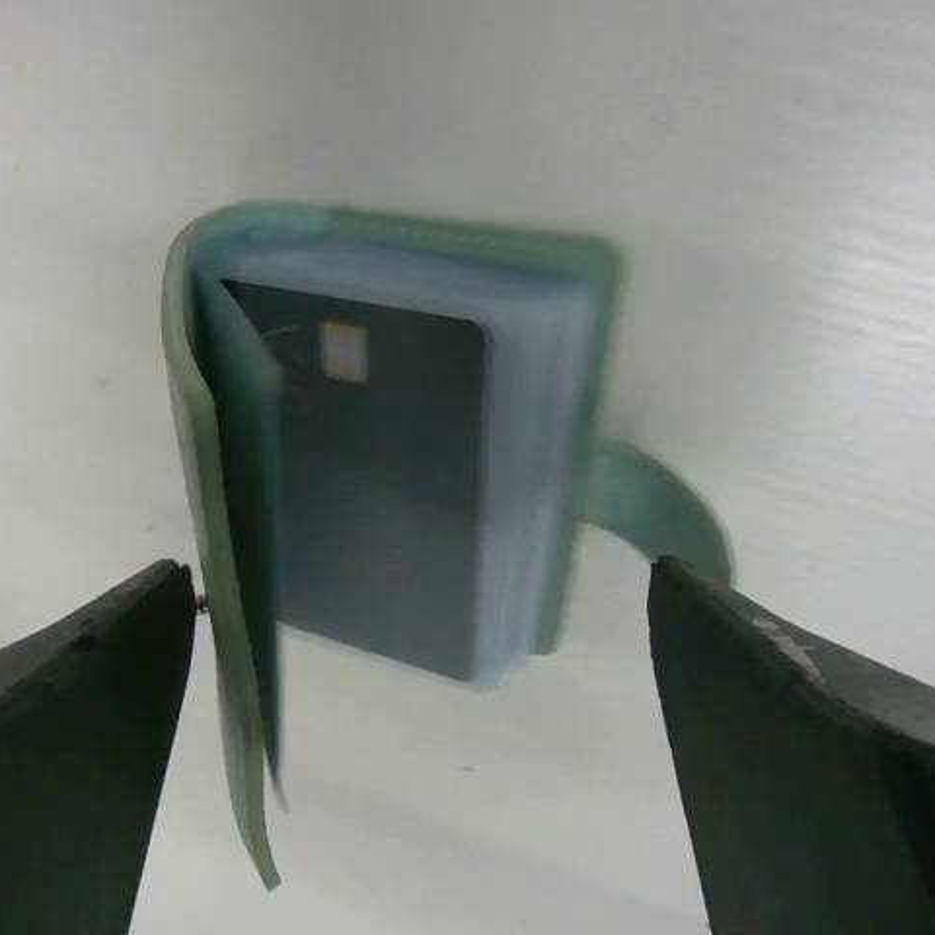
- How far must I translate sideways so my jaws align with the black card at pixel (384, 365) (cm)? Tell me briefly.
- About 0.6 cm left.
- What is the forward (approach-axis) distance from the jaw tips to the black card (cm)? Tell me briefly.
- 2.8 cm more.
